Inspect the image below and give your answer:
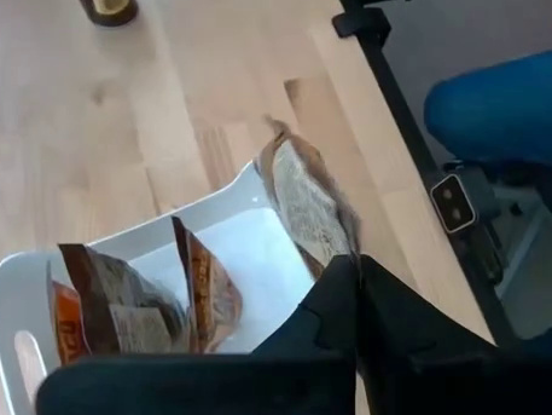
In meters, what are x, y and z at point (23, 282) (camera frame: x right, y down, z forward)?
(-0.151, 0.045, 0.248)

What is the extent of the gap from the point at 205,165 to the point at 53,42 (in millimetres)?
191

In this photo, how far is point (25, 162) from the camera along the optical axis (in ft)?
1.136

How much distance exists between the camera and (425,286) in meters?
0.316

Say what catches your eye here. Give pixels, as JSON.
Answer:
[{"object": "packet", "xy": [329, 254]}]

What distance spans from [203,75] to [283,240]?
177 mm

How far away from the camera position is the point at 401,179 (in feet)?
1.142

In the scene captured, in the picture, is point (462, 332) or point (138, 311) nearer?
point (462, 332)

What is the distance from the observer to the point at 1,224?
32.9 cm

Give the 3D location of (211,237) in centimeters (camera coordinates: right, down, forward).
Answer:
(-5.1, 2.5, 32.3)

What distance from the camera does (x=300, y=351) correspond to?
0.057 metres

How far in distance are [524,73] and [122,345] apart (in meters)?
0.559

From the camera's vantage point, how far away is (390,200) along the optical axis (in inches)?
13.43

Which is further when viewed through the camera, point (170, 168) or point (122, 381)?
point (170, 168)

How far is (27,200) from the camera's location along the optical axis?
13.21 inches

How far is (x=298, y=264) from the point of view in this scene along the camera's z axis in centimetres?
31.8

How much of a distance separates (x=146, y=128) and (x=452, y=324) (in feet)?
1.117

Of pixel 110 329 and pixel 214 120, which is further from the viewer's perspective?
pixel 214 120
